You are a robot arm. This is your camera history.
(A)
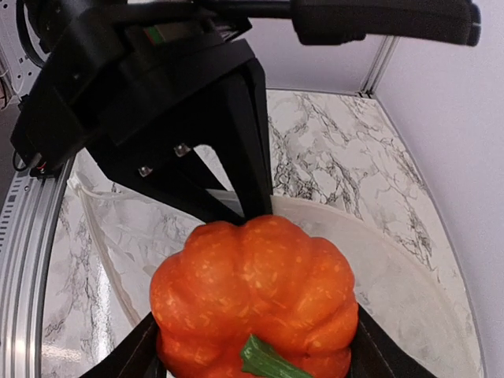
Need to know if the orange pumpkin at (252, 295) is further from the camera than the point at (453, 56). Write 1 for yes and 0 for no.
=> 0
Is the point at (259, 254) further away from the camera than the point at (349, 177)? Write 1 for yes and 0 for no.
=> 0
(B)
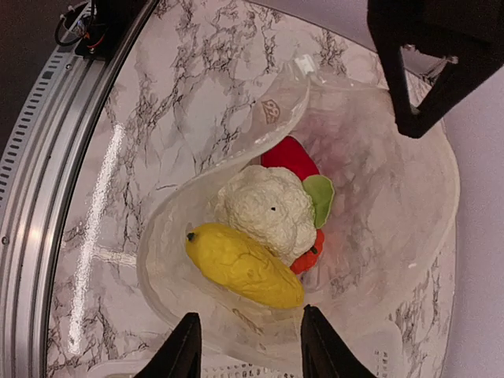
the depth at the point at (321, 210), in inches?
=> 9.6 inches
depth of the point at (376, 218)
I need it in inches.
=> 16.1 inches
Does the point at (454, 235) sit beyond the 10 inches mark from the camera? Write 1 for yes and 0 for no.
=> 1
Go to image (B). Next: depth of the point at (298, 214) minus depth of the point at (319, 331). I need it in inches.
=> 6.5 inches
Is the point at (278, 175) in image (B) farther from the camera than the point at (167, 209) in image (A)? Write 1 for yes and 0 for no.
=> 0
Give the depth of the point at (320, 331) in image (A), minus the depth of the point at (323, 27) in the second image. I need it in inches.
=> -17.0 inches
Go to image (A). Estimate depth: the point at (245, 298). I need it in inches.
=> 2.9 inches
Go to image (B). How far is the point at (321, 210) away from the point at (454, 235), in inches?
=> 17.6 inches
